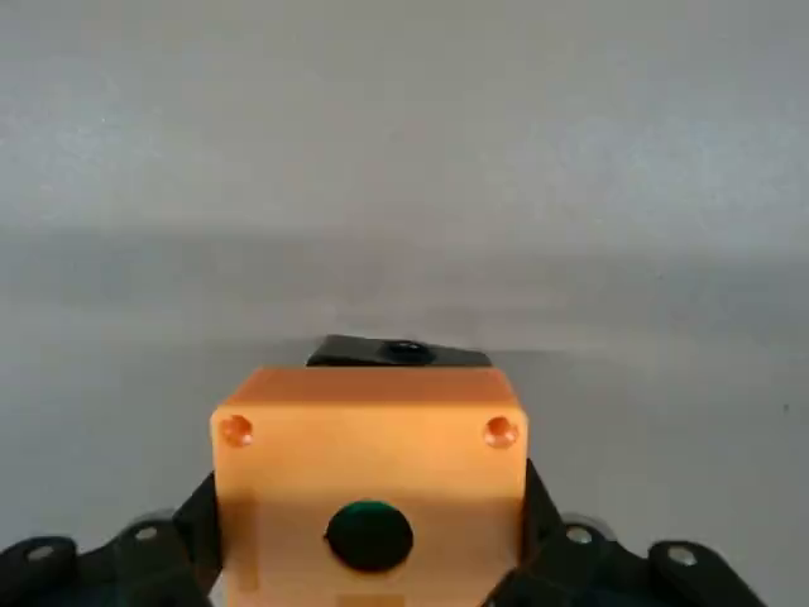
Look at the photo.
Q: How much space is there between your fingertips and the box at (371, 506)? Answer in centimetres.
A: 3.7
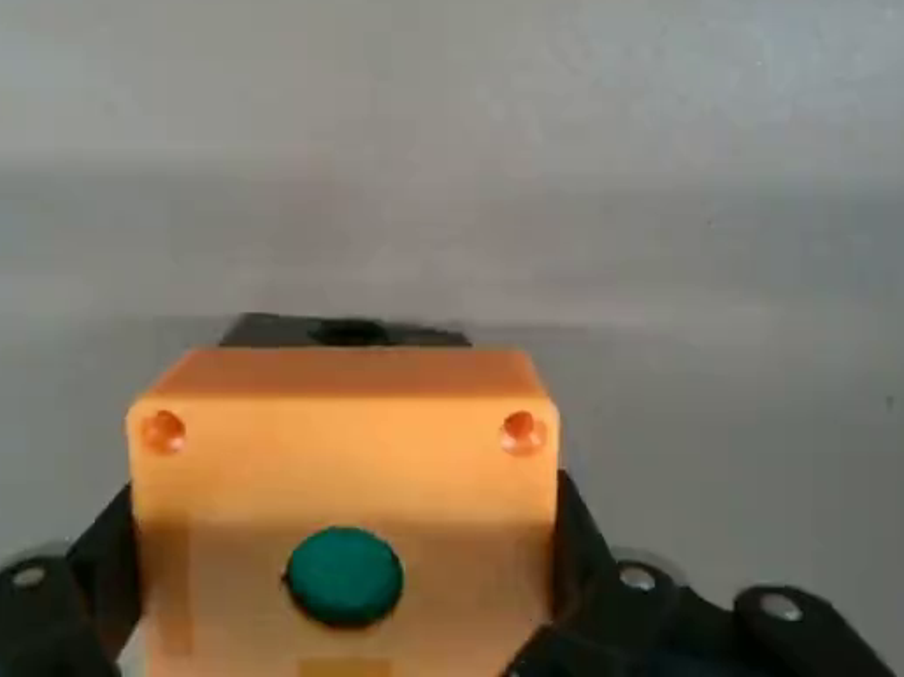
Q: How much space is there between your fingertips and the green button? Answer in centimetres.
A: 3.3
